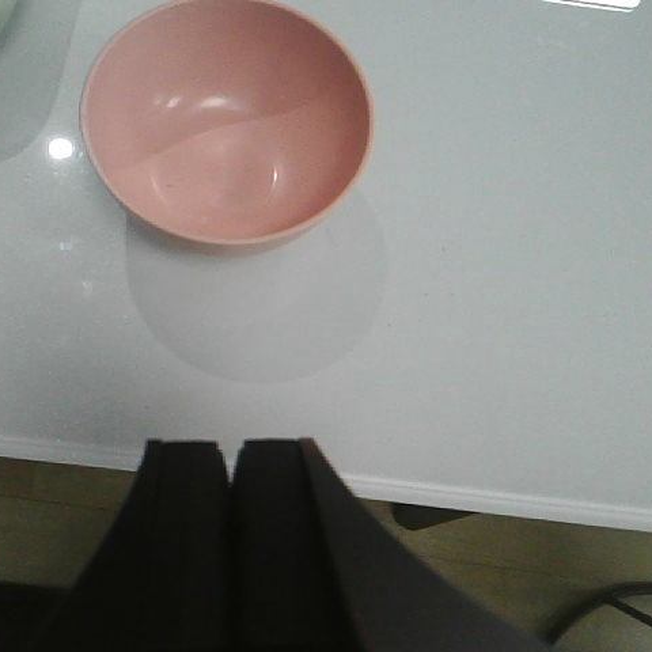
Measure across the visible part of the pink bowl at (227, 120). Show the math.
Real size ≈ 13.2 cm
Edge pixels: (83, 122), (370, 122)
Size in pixels = 370 − 83 = 287 px
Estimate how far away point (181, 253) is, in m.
0.34
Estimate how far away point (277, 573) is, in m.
0.08
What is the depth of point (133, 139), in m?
0.34
